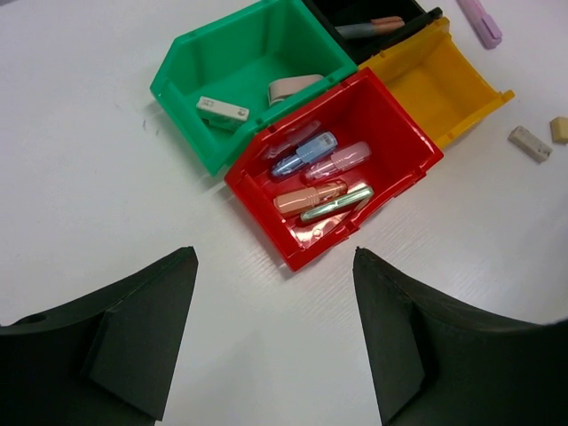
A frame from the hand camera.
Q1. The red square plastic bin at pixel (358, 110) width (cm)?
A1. approximately 11.9 centimeters

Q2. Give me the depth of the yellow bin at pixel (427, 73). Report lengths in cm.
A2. approximately 46.5 centimeters

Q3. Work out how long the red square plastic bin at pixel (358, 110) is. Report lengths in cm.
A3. approximately 18.1 centimeters

